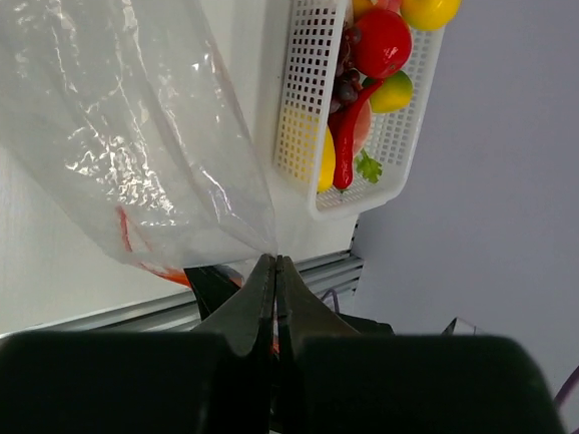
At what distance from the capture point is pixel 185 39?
0.374m

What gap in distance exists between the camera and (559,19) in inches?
24.36

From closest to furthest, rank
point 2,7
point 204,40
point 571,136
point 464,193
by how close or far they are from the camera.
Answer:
point 2,7 → point 204,40 → point 571,136 → point 464,193

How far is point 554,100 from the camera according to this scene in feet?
2.073

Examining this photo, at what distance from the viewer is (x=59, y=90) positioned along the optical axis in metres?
0.303

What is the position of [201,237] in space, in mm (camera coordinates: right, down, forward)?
(-76, 17, 336)

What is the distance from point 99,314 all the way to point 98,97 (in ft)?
0.762

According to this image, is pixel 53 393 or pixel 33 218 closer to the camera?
pixel 53 393

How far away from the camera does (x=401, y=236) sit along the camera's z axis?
2.674 ft

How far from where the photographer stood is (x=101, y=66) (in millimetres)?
318

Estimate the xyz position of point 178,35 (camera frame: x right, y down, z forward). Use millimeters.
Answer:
(-106, -173, 367)

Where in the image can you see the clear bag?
[132, 119]

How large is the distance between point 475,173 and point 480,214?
76 millimetres

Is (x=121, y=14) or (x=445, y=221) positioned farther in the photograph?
(x=445, y=221)

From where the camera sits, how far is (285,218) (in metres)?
0.613

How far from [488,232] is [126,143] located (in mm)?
636

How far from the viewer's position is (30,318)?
0.362 metres

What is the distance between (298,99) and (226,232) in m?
0.212
